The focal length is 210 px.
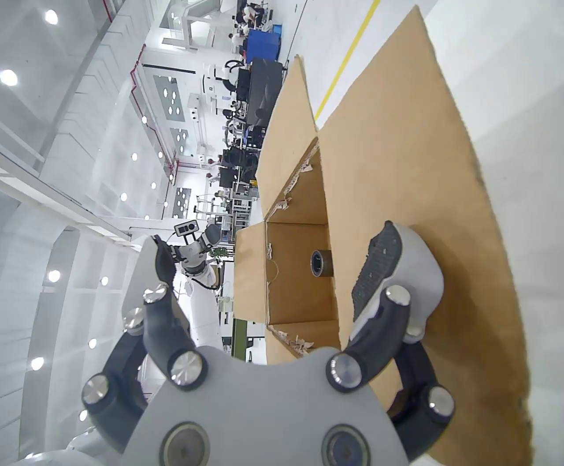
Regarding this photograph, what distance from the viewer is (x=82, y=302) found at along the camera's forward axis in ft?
15.24

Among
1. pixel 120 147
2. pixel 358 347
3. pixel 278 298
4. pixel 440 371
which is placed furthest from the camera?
pixel 120 147

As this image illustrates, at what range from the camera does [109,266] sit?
5490 mm

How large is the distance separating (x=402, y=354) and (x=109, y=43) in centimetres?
625.6

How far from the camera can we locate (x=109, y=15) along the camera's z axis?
372.2cm

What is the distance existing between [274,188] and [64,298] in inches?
240.54

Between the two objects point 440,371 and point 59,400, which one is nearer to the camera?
point 440,371

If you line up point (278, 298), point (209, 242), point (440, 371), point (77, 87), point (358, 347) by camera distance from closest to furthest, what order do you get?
point (358, 347)
point (440, 371)
point (278, 298)
point (209, 242)
point (77, 87)

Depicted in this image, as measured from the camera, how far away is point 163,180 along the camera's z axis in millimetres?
7304

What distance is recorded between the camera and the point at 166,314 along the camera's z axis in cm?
7.4

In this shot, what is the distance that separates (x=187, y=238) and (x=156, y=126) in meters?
7.73

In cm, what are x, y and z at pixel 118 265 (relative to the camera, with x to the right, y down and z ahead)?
(-446.7, 115.1, 585.9)

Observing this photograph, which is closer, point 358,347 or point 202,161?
point 358,347

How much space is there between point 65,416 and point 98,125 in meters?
6.25

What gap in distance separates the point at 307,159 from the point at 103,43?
6116 millimetres

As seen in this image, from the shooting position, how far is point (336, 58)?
1.77 metres

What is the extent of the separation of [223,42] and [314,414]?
267.25 inches

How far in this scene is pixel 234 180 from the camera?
4.73m

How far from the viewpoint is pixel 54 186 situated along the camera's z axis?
3801 millimetres

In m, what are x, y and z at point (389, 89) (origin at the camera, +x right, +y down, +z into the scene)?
(0.069, -0.082, 0.121)

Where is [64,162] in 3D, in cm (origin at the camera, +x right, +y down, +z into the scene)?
(-414.0, -124.1, 387.1)

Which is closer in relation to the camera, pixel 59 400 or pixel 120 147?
pixel 59 400

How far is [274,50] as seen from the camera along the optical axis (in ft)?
11.24
